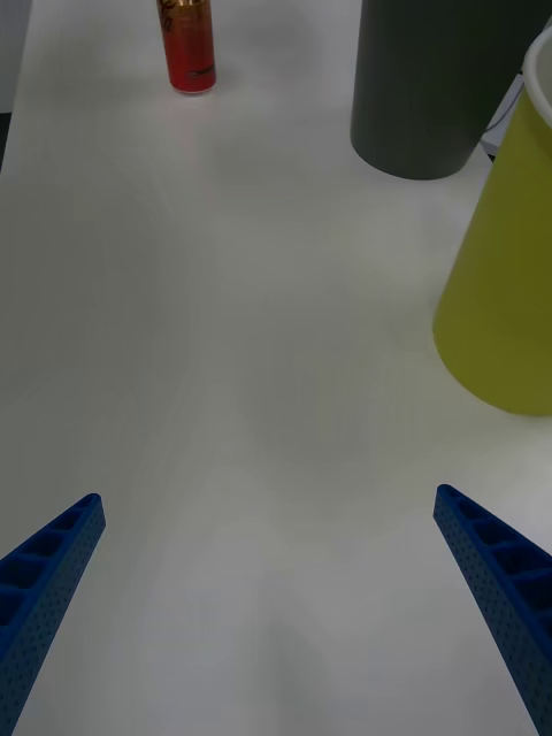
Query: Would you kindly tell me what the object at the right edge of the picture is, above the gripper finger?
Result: It is a yellow-green, cup-like container with a pale rim.
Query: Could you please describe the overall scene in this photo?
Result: A pale, smooth surface is seen from above, with a few upright objects standing toward its far and right sides. The two blue fingers of a gripper reach in from the lower corners, and the space between them is empty.
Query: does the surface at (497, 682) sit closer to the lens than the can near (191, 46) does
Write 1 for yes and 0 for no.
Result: 1
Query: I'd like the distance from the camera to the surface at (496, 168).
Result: 11.6 inches
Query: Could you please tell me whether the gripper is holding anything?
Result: No, it's empty.
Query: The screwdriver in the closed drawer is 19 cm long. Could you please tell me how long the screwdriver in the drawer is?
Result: The screwdriver is 19 cm long.
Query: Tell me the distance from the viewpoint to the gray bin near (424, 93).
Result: 17.9 inches
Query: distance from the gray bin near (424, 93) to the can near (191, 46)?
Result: 11.7 inches
